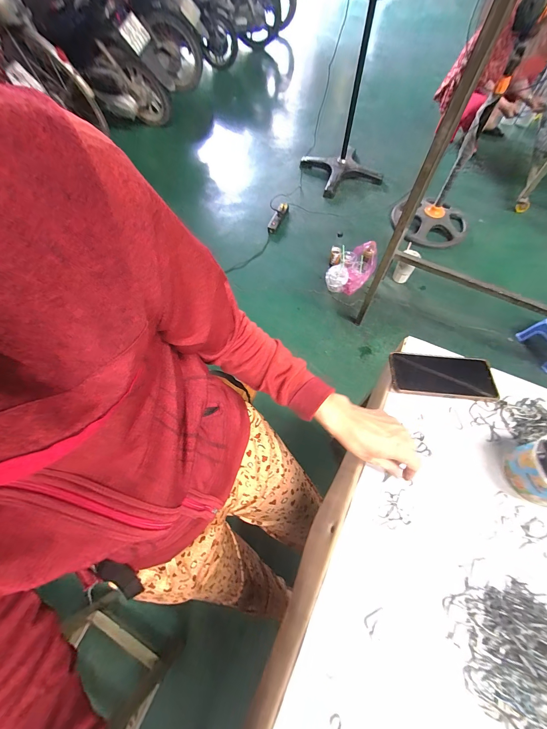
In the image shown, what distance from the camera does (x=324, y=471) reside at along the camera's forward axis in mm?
968

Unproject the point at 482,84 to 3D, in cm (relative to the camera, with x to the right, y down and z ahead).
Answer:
(139.3, -187.3, 183.9)

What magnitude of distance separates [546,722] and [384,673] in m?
0.166

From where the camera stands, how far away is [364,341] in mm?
1451

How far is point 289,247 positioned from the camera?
1778 millimetres

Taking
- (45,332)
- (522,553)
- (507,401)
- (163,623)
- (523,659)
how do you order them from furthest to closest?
(163,623), (507,401), (522,553), (523,659), (45,332)

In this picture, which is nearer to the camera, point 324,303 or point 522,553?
point 522,553

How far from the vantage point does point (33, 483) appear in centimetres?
20.5

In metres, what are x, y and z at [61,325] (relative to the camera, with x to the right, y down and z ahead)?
(-0.109, -0.020, 0.142)

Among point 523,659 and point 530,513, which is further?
point 530,513

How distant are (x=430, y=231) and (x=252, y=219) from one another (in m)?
1.192

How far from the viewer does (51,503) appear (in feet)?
0.693

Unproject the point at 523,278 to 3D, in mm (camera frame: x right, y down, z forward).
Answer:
(1557, -533, 1713)

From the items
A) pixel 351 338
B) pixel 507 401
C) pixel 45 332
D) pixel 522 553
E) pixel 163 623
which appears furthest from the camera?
pixel 351 338

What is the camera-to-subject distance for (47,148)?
0.127 metres

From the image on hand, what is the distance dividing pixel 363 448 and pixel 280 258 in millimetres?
1605

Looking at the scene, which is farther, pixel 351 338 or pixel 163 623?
pixel 351 338

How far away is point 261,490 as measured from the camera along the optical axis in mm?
482

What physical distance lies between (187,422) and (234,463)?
0.553ft

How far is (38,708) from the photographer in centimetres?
23.3

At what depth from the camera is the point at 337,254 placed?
1.614m

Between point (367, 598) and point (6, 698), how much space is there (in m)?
0.362

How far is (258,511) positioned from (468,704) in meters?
0.334
